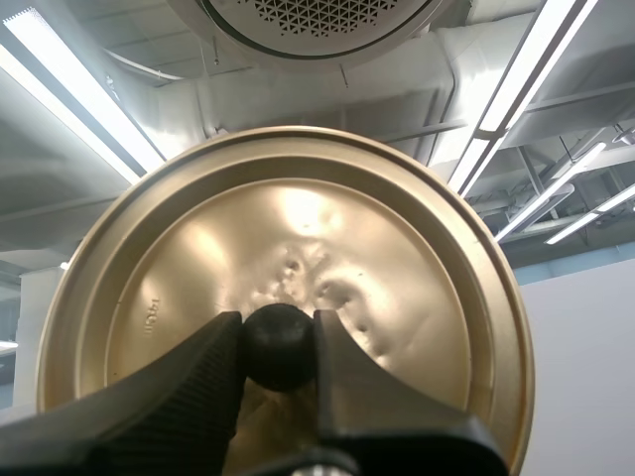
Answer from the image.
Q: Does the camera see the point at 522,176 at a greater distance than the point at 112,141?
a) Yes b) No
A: a
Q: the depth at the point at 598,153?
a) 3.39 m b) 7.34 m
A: a
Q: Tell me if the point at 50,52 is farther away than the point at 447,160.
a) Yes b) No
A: b
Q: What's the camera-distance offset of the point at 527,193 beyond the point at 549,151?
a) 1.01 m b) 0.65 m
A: b
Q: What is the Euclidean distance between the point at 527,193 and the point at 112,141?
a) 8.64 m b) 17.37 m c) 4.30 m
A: c
